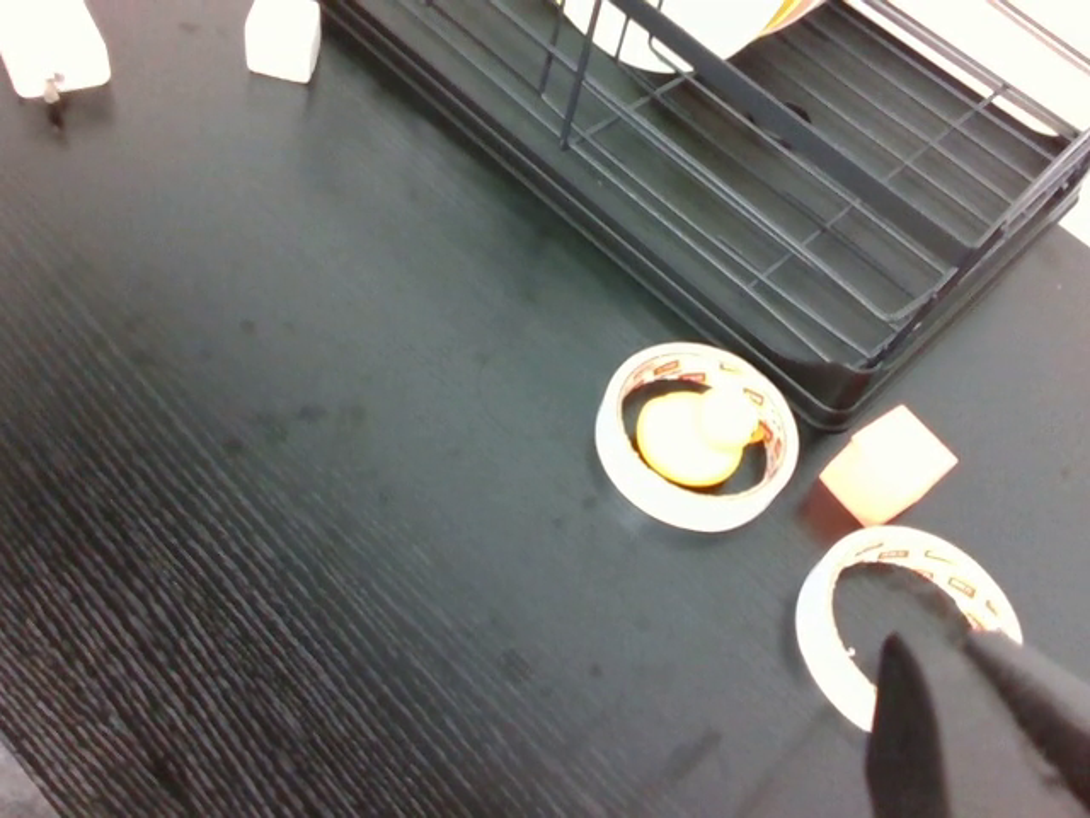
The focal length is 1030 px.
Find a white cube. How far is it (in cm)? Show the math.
Pixel: (281, 26)
Opposite edges: (246, 41), (319, 41)
Span in pixels = 319 - 246 = 73 px
True span ~ 3.9 cm
Depth = focal length * true span / span in pixels = 1030 * 3.9 / 73 = 55.0 cm
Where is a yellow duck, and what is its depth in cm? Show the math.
Pixel: (694, 435)
Opposite edges: (693, 392), (706, 486)
Span in pixels = sqrt((706 - 693)**2 + (486 - 392)**2) = 95 px
True span ~ 4.5 cm
Depth = focal length * true span / span in pixels = 1030 * 4.5 / 95 = 48.8 cm
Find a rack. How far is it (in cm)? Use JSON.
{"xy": [811, 191], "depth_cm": 60.1}
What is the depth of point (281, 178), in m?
0.53
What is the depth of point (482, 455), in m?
0.47
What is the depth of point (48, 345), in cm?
45.9
